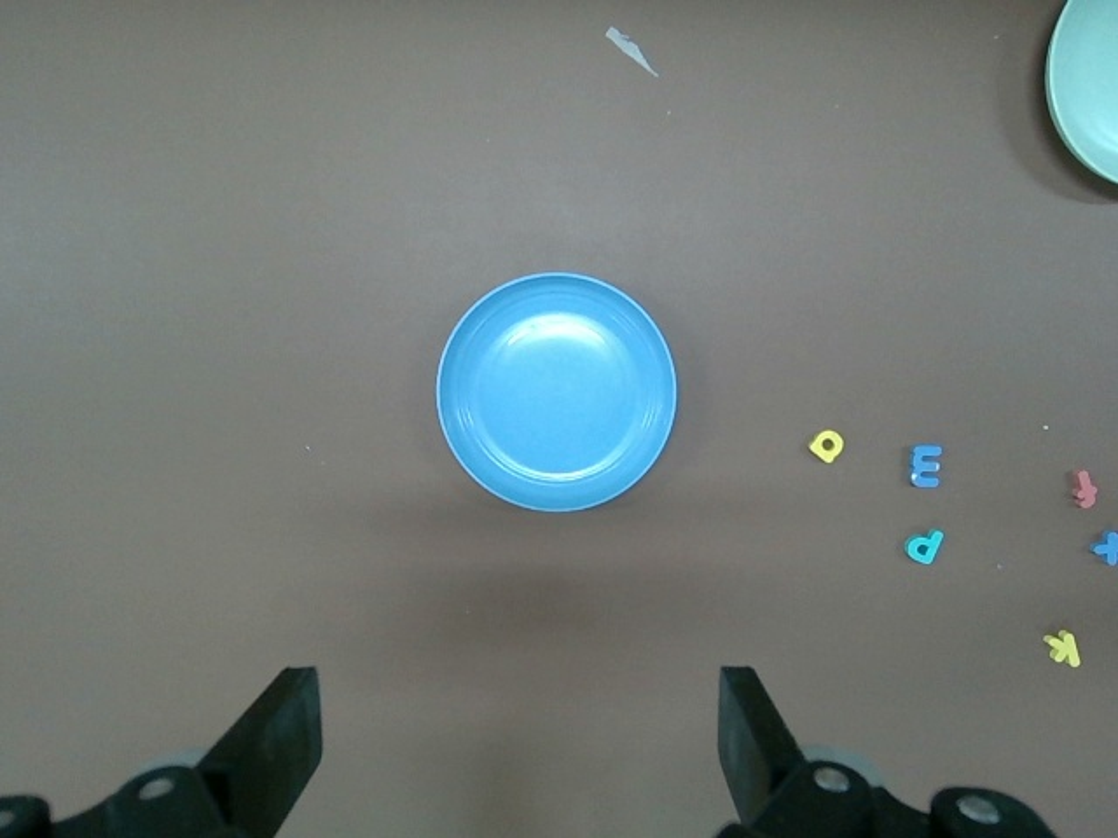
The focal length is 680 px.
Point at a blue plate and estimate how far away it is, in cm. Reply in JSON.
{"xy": [556, 374], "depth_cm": 57.4}
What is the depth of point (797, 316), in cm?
57.2
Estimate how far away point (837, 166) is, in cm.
55.7
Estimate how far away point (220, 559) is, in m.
0.60
